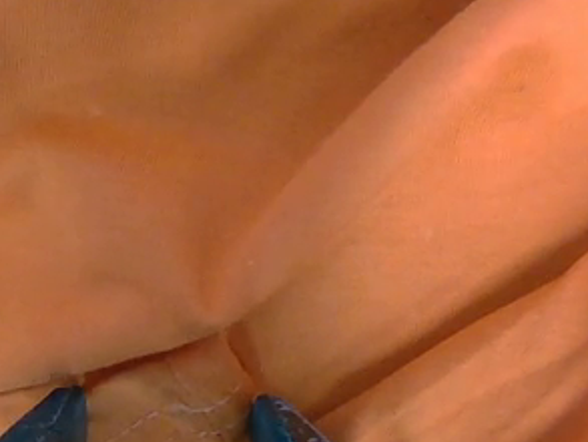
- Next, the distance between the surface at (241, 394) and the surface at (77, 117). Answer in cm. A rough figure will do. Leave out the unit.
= 6
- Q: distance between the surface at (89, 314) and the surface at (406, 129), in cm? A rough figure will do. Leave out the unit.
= 6
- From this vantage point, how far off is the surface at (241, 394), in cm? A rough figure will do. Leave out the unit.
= 14
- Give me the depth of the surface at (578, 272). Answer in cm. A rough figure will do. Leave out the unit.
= 13
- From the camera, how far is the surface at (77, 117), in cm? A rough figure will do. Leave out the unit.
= 13
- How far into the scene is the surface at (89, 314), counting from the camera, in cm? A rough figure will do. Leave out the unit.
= 13
